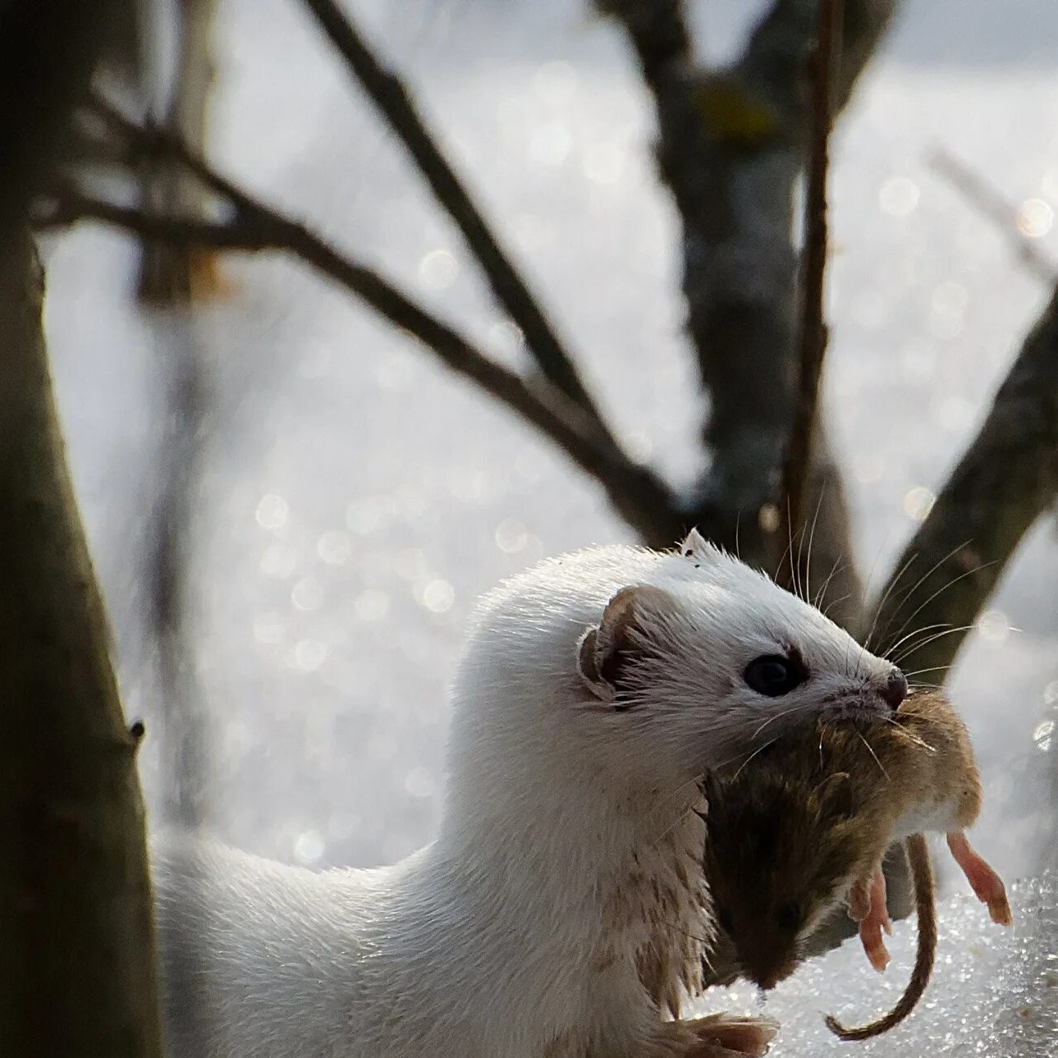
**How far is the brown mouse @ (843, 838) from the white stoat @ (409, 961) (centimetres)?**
6.6

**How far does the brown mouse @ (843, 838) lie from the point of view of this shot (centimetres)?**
49.8

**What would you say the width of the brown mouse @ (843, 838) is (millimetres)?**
39

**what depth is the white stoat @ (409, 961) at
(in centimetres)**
48.0

